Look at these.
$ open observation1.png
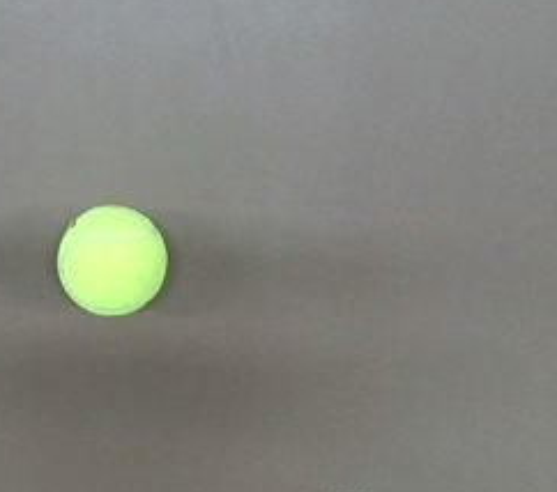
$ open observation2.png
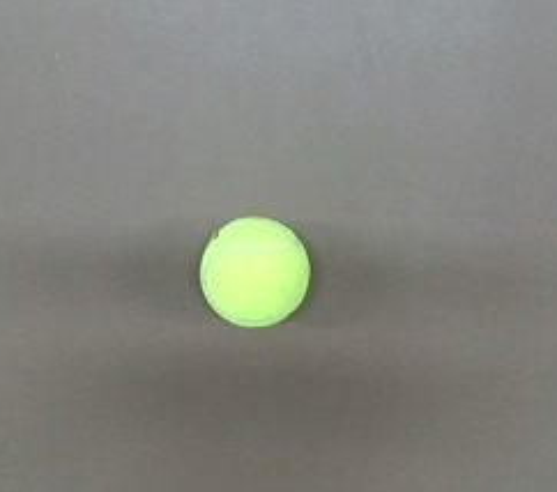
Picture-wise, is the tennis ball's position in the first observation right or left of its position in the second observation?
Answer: left
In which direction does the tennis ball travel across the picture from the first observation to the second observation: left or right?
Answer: right
